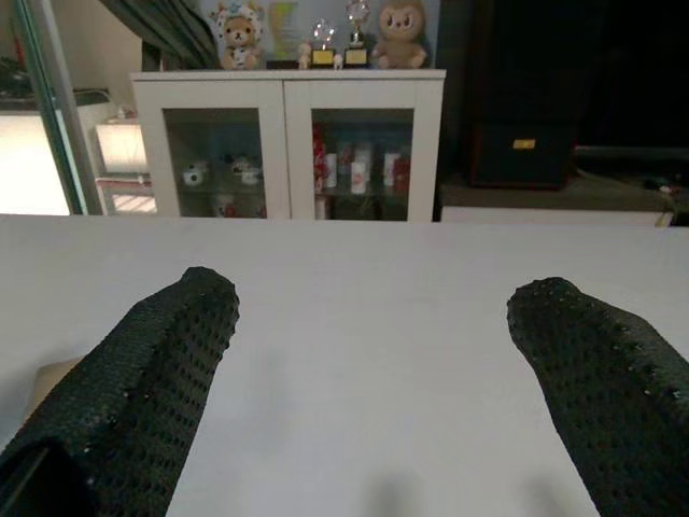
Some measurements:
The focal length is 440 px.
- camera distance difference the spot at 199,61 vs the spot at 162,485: 1075 millimeters
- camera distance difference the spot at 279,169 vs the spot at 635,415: 947 millimeters
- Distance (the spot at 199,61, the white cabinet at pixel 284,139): 384 millimeters
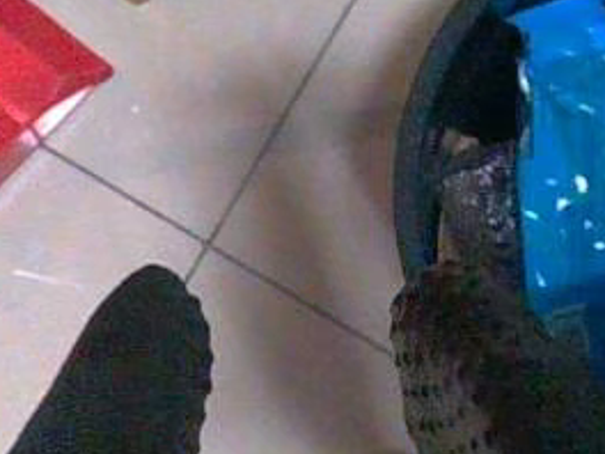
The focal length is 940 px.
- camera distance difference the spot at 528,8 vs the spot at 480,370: 369 millimeters
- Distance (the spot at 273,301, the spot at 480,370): 574 millimeters
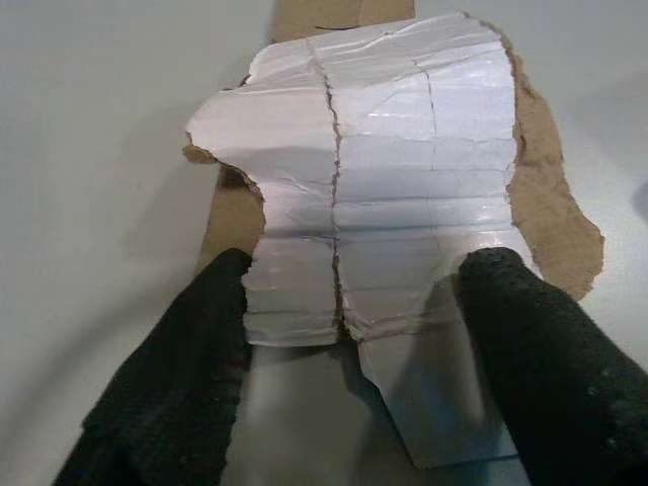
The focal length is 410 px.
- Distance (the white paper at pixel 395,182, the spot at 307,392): 55 millimeters
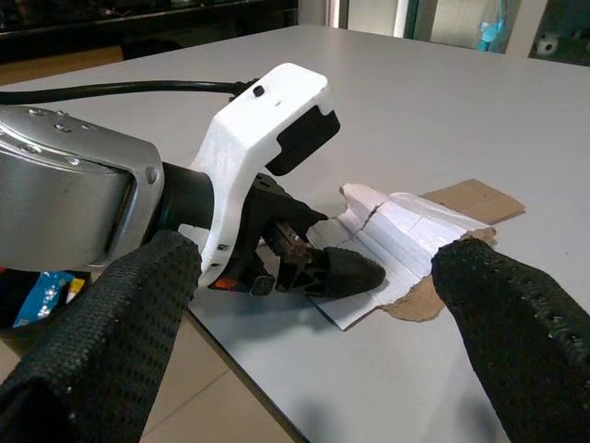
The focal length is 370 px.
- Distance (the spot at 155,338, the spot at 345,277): 145 millimeters
